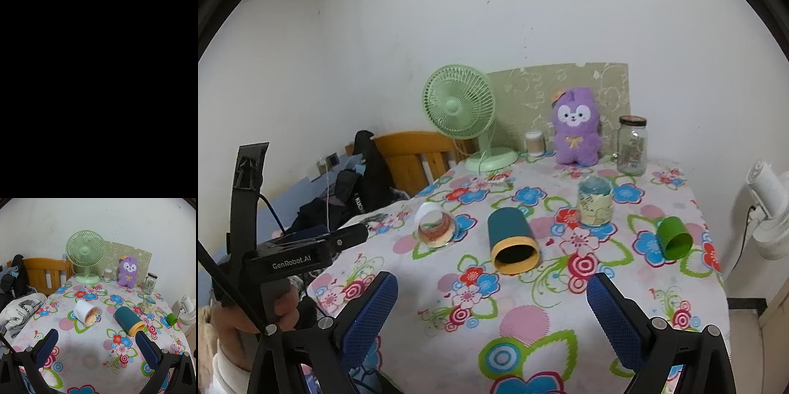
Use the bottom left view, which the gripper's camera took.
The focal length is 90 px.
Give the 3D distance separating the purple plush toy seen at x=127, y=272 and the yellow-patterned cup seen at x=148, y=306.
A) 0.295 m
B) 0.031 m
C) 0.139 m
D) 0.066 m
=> A)
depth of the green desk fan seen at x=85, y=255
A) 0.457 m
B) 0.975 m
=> A)
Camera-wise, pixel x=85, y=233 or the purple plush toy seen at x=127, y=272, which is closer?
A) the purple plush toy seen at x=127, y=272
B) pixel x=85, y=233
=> B)
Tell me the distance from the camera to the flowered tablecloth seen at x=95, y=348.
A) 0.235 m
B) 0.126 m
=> A)
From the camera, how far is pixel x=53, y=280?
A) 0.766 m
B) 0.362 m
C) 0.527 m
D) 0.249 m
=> A)
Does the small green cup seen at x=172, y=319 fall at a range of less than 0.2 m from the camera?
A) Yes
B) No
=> B)
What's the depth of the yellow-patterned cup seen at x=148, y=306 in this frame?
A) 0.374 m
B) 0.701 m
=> A)
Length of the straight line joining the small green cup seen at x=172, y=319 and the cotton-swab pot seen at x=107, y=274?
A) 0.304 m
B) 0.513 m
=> B)
